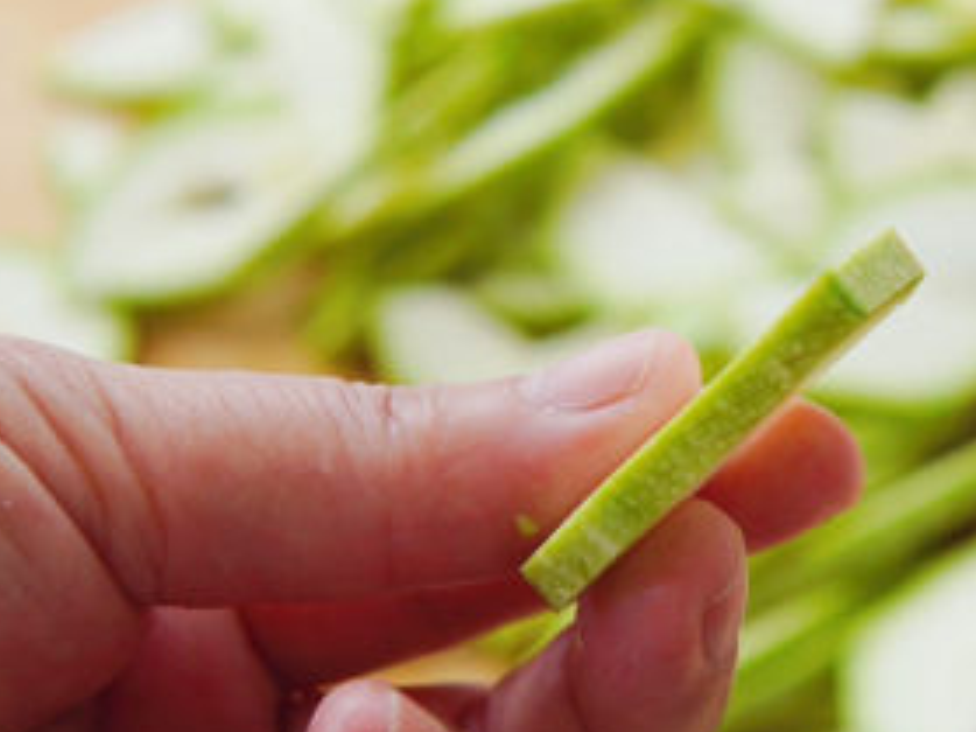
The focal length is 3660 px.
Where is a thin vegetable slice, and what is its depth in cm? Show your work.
Position in the image: (722, 418)
Opposite edges: (536, 586), (904, 246)
Apparent size = √((904 - 536)² + (586 - 246)²) = 501 px
Real size ≈ 4.7 cm
Distance = focal length · real size / apparent size = 3660 · 4.7 / 501 = 34.3 cm
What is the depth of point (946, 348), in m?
0.50
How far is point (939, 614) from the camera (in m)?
0.48
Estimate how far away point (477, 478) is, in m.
0.38
